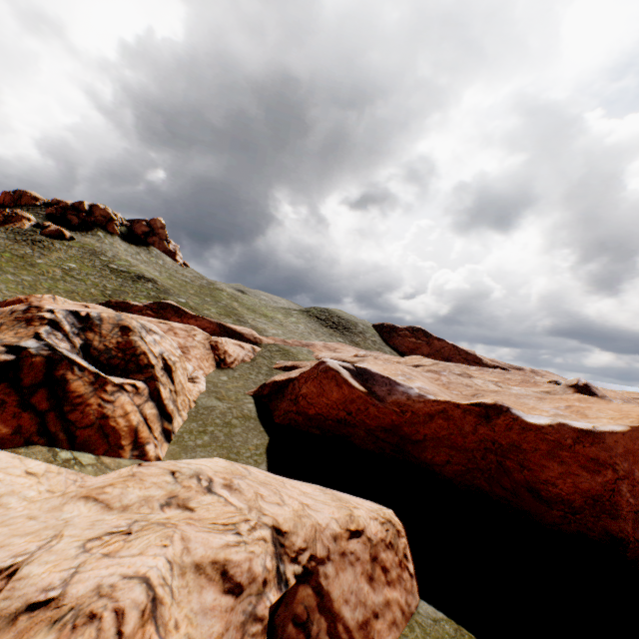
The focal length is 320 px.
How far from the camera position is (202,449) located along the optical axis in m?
18.0

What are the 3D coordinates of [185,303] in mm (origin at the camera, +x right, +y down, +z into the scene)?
(-19216, -2357, 45719)

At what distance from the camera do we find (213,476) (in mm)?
12102

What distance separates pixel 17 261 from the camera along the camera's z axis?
37688 mm

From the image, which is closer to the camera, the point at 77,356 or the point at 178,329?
the point at 77,356

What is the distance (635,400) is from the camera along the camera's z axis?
1732 inches

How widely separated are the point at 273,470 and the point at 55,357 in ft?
39.1

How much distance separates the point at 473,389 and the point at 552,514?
984cm

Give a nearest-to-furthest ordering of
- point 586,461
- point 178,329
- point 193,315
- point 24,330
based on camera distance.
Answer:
point 24,330 < point 586,461 < point 178,329 < point 193,315

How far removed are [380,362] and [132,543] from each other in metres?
19.7

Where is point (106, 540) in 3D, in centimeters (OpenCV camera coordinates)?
(-540, 560, 809)

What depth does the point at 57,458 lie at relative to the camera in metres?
12.6

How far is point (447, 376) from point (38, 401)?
2787 centimetres

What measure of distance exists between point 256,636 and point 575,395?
26.1m

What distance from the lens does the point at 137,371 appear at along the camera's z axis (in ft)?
57.5

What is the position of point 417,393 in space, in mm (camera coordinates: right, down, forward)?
(6190, 4682, 20109)

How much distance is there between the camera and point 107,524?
8930mm

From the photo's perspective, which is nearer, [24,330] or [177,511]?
[177,511]

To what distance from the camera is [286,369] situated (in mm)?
32906

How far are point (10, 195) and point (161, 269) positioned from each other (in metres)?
30.0

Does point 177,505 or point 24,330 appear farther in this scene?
point 24,330

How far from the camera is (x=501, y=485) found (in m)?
20.1

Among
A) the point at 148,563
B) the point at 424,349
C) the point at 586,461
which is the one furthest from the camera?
the point at 424,349
